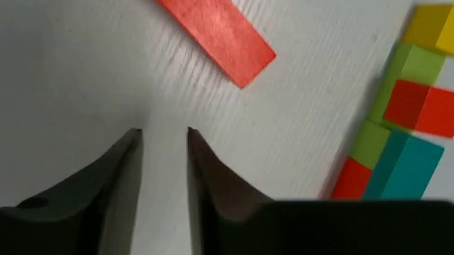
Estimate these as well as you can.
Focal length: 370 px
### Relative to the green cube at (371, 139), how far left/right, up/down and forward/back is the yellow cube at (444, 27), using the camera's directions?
Right: 2.8 cm; up: 6.2 cm; back: 2.0 cm.

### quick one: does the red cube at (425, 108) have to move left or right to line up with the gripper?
Left.

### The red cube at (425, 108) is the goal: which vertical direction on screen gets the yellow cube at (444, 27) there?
Down.

